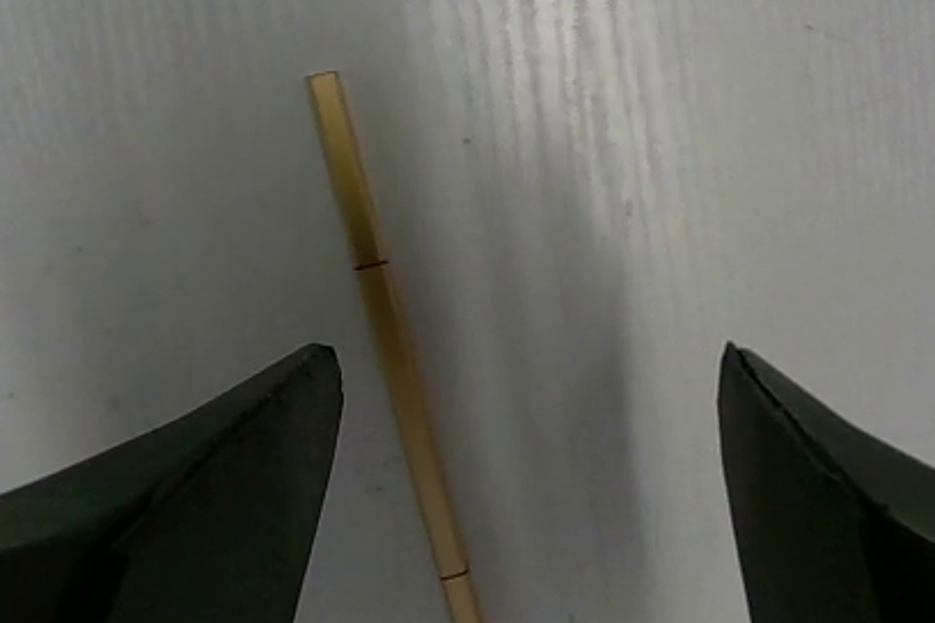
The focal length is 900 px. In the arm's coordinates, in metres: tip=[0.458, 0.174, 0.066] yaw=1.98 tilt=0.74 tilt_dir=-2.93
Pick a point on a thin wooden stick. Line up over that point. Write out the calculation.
Thin wooden stick: pixel (338, 133)
Going straight down, the gripper lands at: (495, 305)
Gap right in the picture ~ -0.033 m
Gap up in the picture ~ 0.037 m
Picture right, in the arm's axes = (cos(yaw), sin(yaw)) = (cos(1.98), sin(1.98)) = (-0.398, 0.917)
Picture up, in the arm's axes = (-sin(yaw), cos(yaw)) = (-0.917, -0.398)
Move = gap right * picture right + gap up * picture up = -0.033 * (-0.398, 0.917) + 0.037 * (-0.917, -0.398) = (-0.021, -0.045) m
New position = tip + move = (0.458, 0.174) + (-0.021, -0.045) = (0.437, 0.129) m
Length of the move = sqrt((-0.021)**2 + (-0.045)**2) = 0.050 m
Lined up already (within 0.02 m)? 0.050 >= 0.02, so no
